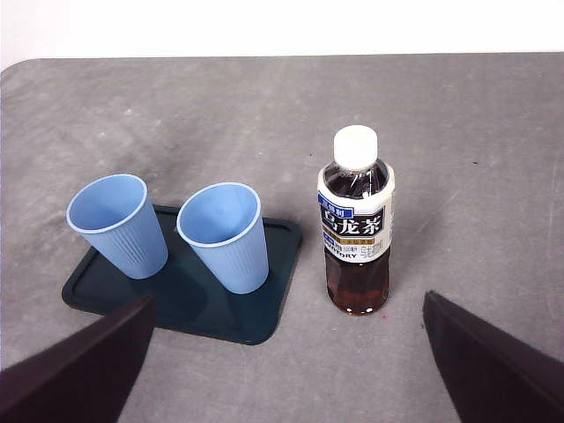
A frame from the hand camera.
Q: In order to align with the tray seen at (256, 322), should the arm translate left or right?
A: It's left for the tray seen at (256, 322).
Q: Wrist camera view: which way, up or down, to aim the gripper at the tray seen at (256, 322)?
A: Down from the camera's view.
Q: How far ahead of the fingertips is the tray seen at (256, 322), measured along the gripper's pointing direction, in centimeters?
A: 23.7 centimetres from the fingertips.
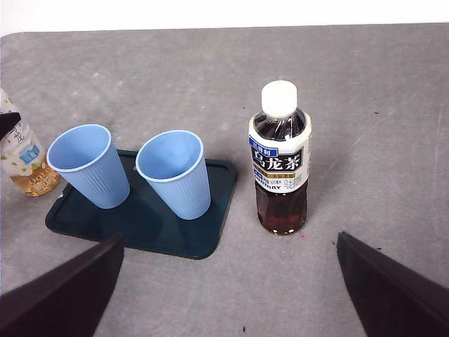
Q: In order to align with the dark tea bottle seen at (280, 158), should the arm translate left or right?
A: It's right for the dark tea bottle seen at (280, 158).
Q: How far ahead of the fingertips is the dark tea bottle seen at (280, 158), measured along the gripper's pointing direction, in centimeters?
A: 16.7 centimetres from the fingertips.
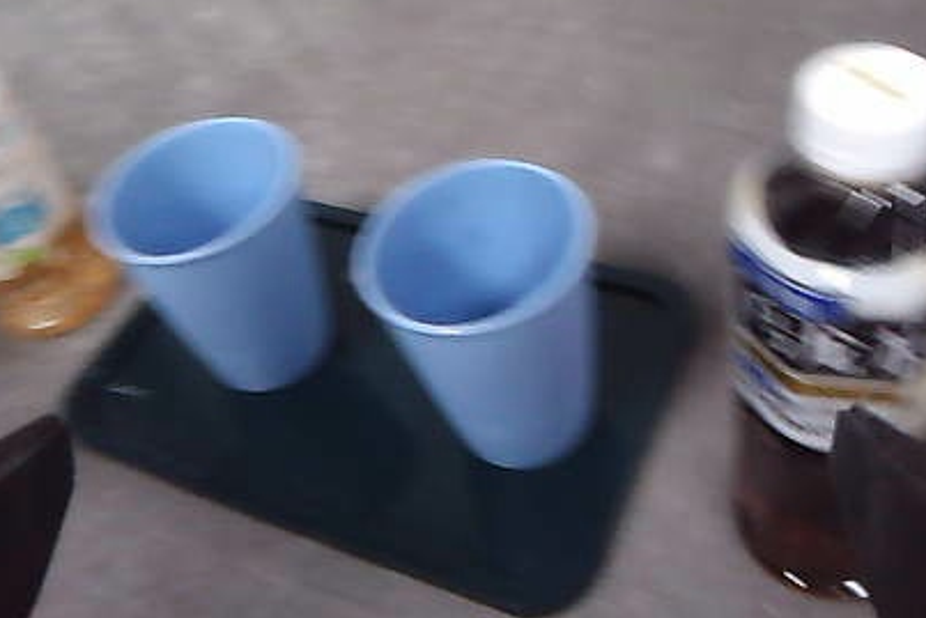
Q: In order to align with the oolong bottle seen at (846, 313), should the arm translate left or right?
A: It's right for the oolong bottle seen at (846, 313).
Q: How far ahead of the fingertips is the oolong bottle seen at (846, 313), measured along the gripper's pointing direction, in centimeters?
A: 12.3 centimetres from the fingertips.
